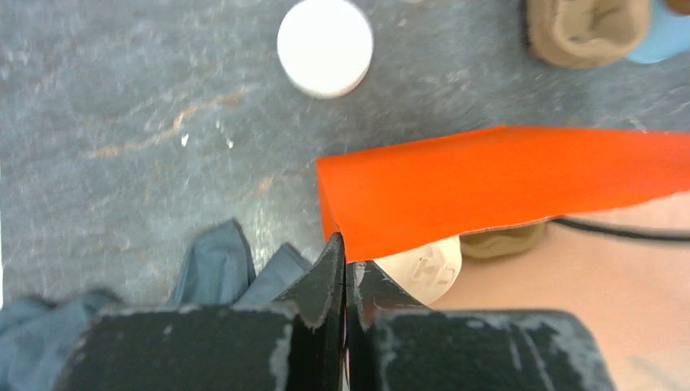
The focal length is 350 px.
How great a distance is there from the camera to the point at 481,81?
15.83 inches

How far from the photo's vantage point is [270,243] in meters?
0.382

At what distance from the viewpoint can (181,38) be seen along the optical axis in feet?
1.217

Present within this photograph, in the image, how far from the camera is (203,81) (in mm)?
374

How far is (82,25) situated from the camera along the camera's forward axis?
1.186 feet

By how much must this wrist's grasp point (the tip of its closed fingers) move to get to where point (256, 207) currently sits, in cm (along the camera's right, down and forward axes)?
(-10.0, -0.7, 23.1)

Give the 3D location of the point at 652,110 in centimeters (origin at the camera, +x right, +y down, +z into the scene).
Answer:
(36.7, -10.5, 42.3)

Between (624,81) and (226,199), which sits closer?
(226,199)

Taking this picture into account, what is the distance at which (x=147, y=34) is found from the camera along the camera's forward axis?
1.206 ft

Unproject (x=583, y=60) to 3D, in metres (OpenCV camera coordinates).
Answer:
(0.233, -0.136, 0.348)

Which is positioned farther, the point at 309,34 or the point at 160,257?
the point at 160,257

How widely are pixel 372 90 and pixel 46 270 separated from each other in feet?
1.285

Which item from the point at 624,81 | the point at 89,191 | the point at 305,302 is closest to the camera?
the point at 305,302

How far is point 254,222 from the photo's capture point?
0.380m

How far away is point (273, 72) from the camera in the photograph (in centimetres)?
38.0

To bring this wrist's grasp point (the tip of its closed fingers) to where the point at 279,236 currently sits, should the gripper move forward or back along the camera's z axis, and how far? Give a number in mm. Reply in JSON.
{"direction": "forward", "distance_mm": 234}

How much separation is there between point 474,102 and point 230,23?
28.3 cm

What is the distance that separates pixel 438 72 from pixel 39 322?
1.599 ft

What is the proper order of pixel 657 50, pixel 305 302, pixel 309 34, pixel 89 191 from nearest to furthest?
1. pixel 305 302
2. pixel 309 34
3. pixel 89 191
4. pixel 657 50

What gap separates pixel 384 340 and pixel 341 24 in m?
0.356

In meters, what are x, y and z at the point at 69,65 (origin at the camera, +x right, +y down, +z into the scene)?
(-0.292, -0.136, 0.361)

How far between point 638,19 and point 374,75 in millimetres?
264

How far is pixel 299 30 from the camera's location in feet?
1.105

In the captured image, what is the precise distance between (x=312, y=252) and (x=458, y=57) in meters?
0.275

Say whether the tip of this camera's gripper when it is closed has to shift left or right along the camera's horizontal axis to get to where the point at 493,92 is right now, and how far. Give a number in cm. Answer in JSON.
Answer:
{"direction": "right", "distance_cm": 16.6}

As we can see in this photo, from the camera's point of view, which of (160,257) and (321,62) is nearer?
(321,62)

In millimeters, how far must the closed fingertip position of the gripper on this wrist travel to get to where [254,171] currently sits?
256
